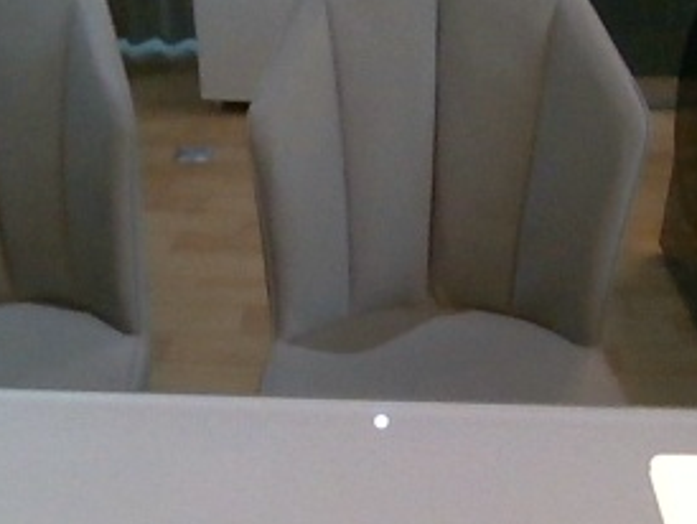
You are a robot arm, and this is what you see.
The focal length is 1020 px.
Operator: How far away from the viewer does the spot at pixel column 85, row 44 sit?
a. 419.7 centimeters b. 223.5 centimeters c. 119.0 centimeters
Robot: c
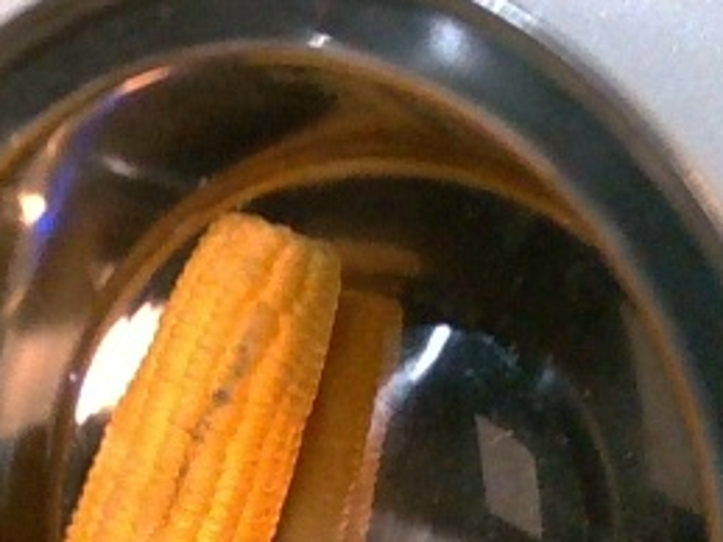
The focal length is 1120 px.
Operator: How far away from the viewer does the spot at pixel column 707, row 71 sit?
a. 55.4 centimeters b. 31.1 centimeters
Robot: b
